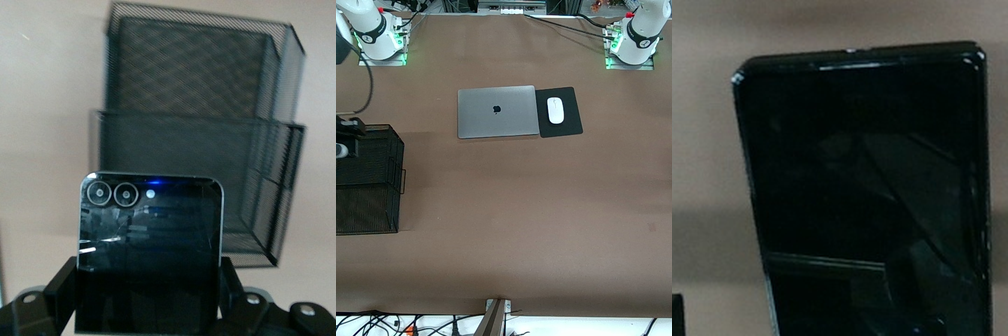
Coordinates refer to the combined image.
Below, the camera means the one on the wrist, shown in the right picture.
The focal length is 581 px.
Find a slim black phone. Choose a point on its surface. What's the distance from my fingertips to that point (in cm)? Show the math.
Where the fingertips would meet: pixel (856, 310), depth ≈ 16.4 cm
Slim black phone: pixel (867, 220), depth ≈ 16.9 cm
Ahead = object depth - fingertip depth = 16.9 - 16.4 = 0.5 cm
Right of the fingertips ≈ 0.3 cm
Down from the fingertips ≈ -2.5 cm
Total distance = sqrt(ahead^2 + right^2 + down^2) = sqrt(0.5^2 + 0.3^2 + (-2.5)^2) = 2.6 cm
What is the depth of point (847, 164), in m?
0.163
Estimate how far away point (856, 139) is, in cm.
16.1
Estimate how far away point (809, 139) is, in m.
0.161
